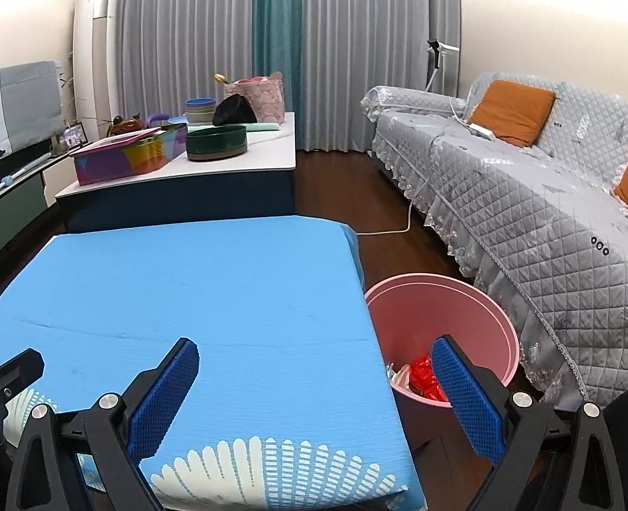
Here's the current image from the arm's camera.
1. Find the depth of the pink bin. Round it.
Around 18 inches
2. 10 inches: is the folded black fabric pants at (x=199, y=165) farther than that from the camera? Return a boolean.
I can't tell, because I don't see any folded black fabric pants.
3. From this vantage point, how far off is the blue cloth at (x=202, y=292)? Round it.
Around 14 inches
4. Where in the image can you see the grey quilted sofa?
(x=549, y=198)
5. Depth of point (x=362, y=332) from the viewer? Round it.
Around 12 inches
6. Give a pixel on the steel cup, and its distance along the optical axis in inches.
I can't spot any steel cup.
